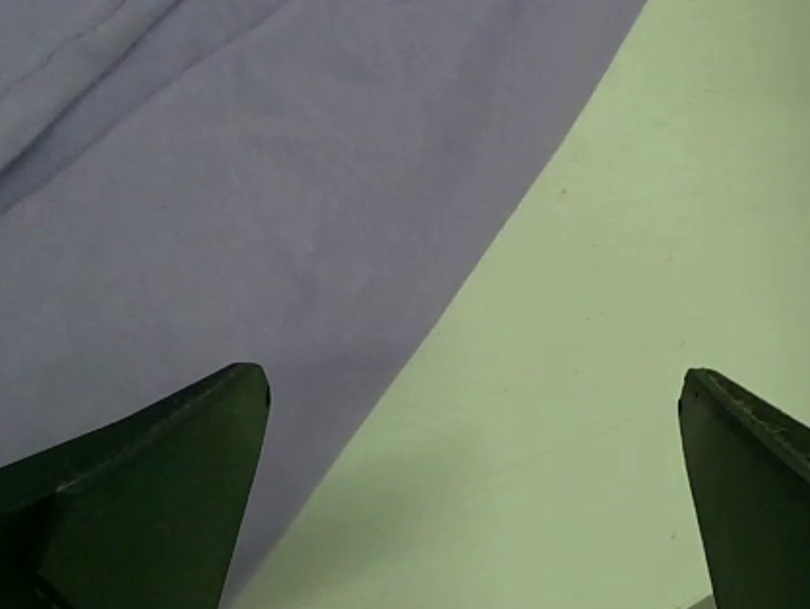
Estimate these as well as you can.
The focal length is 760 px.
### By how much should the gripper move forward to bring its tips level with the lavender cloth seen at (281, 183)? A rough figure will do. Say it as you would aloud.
Seventy-six millimetres.

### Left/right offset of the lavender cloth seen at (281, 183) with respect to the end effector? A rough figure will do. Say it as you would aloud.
Fifty-five millimetres to the left.

